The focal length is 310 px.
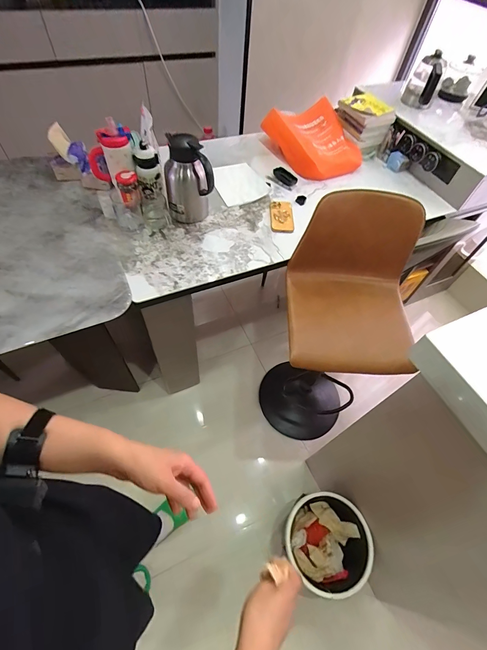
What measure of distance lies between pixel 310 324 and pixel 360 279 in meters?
0.257

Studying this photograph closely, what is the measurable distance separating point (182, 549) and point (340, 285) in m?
1.171

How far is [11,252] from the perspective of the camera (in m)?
0.920

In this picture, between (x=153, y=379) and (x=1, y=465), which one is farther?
(x=153, y=379)

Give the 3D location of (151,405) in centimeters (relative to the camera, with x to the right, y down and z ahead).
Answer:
(-44.2, 38.9, 149.2)

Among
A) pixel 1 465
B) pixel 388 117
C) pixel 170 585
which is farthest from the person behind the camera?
pixel 388 117

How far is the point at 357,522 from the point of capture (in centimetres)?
105.0

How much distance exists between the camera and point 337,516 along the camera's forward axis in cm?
109.1

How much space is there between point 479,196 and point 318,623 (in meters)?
2.136

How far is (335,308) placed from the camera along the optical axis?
97.5cm

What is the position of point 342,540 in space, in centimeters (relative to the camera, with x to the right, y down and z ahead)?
(34.9, 76.1, 109.1)

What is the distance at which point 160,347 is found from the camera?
4.758ft

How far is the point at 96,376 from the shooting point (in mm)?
1385

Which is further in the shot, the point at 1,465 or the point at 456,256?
the point at 456,256

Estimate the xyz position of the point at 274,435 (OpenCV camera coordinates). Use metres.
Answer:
(0.152, 0.533, 1.487)

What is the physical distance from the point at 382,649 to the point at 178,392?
123.8 cm

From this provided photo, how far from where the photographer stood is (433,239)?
3.300 ft

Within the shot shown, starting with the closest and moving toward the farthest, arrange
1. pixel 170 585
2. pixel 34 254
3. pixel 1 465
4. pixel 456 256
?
pixel 1 465 < pixel 34 254 < pixel 170 585 < pixel 456 256

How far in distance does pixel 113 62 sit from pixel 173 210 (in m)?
1.045

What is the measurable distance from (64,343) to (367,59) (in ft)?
8.369

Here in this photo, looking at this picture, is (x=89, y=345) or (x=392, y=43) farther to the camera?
(x=392, y=43)

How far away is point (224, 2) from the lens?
1669 mm

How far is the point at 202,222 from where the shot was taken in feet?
3.486
